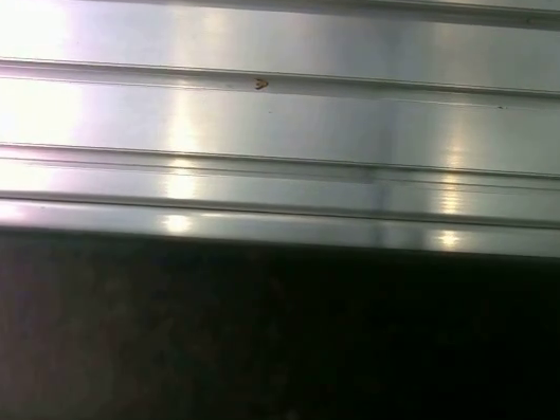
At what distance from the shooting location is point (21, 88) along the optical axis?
205mm

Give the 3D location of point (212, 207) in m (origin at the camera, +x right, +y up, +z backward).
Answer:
(-0.032, 0.001, -0.203)

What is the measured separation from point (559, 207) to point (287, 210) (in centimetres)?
13.2

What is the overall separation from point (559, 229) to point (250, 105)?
6.34 inches

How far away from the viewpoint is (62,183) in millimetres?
204

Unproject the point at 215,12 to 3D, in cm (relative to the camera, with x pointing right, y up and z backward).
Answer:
(-3.0, 9.3, -20.1)

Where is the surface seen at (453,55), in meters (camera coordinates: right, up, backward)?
(0.083, 0.074, -0.197)

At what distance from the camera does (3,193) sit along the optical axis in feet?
0.671

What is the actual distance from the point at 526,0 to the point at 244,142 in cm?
15.2

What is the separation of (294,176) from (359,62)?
0.062 m

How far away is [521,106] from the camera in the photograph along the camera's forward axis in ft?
0.647

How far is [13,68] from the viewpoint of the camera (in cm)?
20.5

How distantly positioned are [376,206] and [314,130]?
0.047 meters

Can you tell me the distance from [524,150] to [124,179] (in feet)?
0.634

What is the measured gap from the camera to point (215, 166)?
0.205 metres

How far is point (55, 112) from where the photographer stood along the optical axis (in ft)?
0.671

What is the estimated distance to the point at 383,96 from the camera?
200mm

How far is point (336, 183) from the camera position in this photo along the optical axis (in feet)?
0.664
